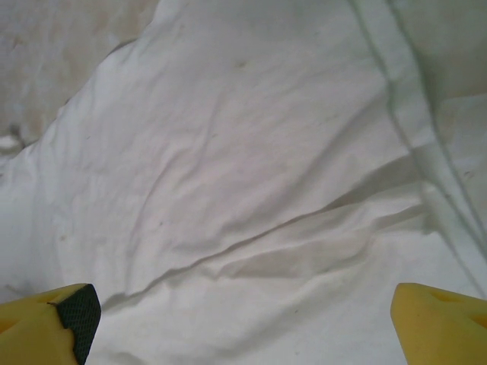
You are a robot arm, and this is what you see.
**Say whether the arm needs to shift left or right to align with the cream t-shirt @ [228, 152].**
left

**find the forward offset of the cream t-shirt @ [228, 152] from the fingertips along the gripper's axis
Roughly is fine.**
approximately 14 centimeters

